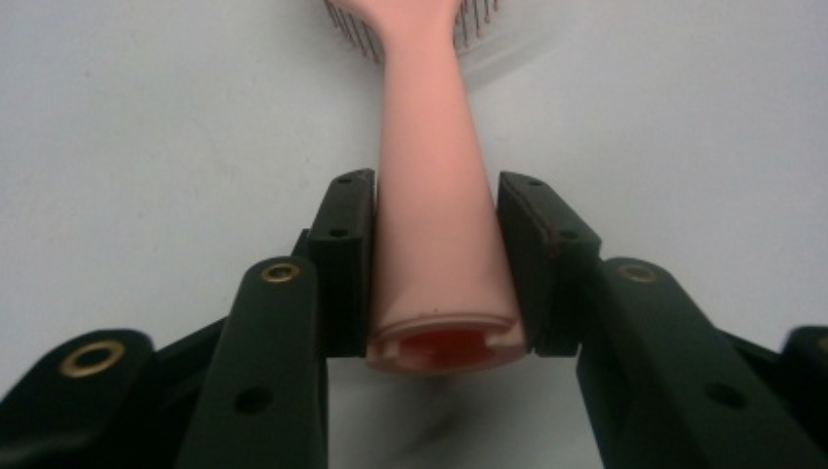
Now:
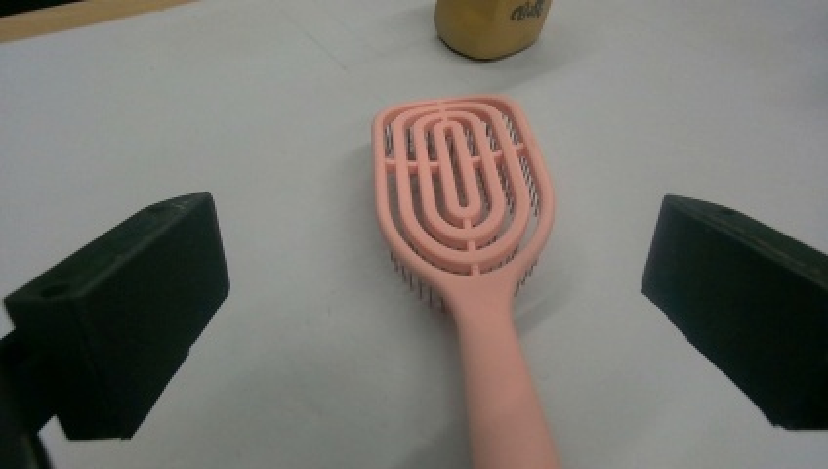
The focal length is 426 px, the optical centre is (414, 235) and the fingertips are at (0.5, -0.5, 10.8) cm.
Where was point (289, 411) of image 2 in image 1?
[199, 174]
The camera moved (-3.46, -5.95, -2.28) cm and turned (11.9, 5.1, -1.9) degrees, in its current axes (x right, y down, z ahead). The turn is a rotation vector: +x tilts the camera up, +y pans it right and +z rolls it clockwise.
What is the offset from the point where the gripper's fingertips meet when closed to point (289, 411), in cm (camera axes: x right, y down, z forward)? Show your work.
Same point in image 1: (199, 174)
Lens distortion: small
Corrected for the turn = (199, 174) rotated by (-11.9, -5.1, 1.9) degrees = (152, 254)
Shift in y = 254 - 411 = -157 px
Pixels from centre = 254 - 235 = 19 px
Depth = (focal length × move down - pixels from centre × move ahead) / shift = (426 × (-5.95) - 19 × (-2.28)) / (-157) = (-2534.7 - (-43.32)) / (-157) = -2491.38 / (-157) = 15.9 cm
Right of the camera = (x - centre x) × depth / focal length = (289 - 414) × 15.9 / 426 = -4.7 cm
Down from the camera = (y - centre y) × depth / focal length = (411 - 235) × 15.9 / 426 = 6.6 cm
From the fingertips = (right, down, depth) - fingertips = (-4.7, 6.6, 15.9) - (0.5, -0.5, 10.8) = (-5.2, 7.1, 5.1) cm
If I closed now, would that point be between the fingertips? no
